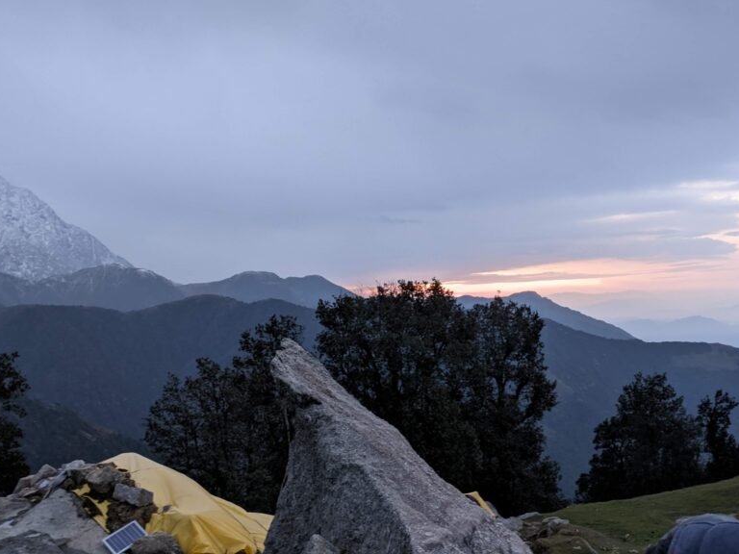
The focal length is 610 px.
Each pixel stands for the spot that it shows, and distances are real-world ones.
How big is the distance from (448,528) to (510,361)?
51607 millimetres

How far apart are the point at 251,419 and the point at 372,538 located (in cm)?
4258

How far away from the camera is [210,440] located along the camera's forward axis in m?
56.8

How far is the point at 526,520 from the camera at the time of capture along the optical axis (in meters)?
39.7

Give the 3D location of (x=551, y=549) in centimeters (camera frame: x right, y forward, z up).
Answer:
(813, 2689, -1220)

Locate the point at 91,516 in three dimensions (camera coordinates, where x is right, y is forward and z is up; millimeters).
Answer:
(-12356, 28058, -10755)

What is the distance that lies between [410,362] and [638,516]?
23317 mm

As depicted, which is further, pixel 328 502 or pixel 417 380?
pixel 417 380

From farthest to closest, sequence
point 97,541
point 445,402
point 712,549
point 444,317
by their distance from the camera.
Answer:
point 444,317, point 445,402, point 97,541, point 712,549

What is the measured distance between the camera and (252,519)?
30663 mm

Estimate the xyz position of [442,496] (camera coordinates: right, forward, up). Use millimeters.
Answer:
(1833, 15320, -5551)

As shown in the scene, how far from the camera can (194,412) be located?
59623 mm

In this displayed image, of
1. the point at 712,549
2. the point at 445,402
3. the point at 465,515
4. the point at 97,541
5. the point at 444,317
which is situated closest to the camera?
the point at 712,549

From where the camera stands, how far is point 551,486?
6267cm

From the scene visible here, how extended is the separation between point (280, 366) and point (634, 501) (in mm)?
34665

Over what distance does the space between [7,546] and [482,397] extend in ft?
145

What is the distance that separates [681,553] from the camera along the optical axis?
13.7 ft

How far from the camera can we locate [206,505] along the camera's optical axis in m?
29.0

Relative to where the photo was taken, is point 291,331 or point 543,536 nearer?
point 543,536

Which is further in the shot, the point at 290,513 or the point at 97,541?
the point at 97,541

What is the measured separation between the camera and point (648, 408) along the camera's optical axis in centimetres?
7649

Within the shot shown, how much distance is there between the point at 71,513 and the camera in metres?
28.4

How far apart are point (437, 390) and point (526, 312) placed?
18575 millimetres
